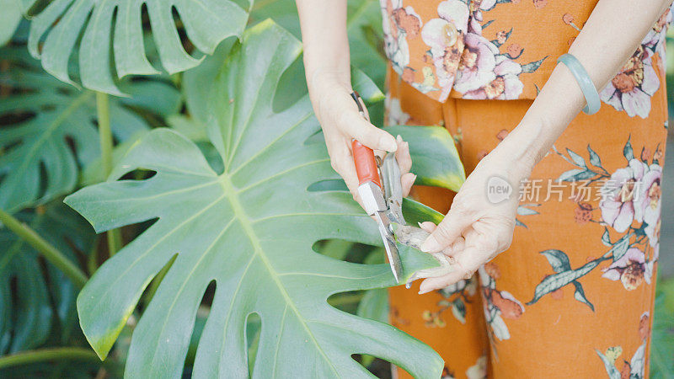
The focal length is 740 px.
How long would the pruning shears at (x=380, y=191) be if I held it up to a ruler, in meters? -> 0.196m
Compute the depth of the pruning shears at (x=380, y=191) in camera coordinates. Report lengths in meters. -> 0.740m
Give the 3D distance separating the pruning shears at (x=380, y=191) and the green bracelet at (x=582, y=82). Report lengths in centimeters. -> 21.6cm
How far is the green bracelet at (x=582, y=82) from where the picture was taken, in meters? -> 0.667m
